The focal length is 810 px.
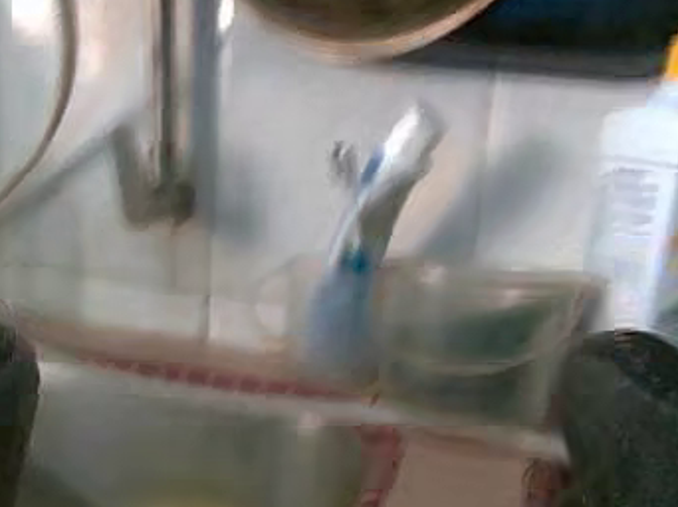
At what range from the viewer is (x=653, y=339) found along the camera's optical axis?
95 millimetres

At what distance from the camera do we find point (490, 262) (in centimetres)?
55.8

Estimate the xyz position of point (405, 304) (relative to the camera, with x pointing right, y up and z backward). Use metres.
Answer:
(0.037, -0.030, -0.471)

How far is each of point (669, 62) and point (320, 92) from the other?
0.213 meters

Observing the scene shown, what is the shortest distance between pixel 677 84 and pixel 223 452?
344mm

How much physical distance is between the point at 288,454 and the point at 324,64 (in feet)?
0.870

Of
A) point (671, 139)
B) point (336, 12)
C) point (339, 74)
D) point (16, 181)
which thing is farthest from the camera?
point (16, 181)

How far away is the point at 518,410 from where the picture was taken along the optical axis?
18.08 inches

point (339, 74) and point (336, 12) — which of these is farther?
point (339, 74)

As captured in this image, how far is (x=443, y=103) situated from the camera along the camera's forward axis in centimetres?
54.8

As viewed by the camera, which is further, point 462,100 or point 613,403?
point 462,100

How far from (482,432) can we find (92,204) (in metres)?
0.351

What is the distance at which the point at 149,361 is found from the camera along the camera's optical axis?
563 millimetres

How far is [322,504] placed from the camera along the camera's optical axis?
1.616 ft

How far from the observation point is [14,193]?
63.6cm

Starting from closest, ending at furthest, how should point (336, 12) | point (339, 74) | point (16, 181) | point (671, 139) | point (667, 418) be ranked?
point (667, 418)
point (671, 139)
point (336, 12)
point (339, 74)
point (16, 181)

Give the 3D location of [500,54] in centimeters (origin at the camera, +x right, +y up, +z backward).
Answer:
(9.6, 12.0, -51.4)

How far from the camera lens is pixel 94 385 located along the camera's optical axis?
54.2 cm

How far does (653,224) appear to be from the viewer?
43.8 cm

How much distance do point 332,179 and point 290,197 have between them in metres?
0.034

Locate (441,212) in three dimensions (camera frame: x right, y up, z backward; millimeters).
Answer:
(67, 27, -560)

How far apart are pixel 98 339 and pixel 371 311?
23.0cm

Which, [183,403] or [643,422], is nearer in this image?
[643,422]
